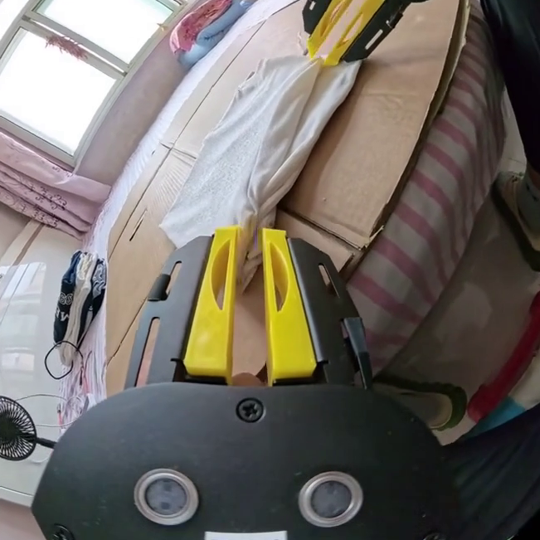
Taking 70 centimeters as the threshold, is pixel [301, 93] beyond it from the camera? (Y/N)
N.
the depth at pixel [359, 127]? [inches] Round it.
Estimated at 11 inches.
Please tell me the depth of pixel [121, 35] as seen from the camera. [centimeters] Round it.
163 centimeters or so.
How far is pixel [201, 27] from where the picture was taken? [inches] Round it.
Looks like 59 inches.
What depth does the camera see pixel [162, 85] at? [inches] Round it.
Close to 83 inches.
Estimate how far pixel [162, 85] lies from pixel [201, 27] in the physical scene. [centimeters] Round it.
93 centimeters
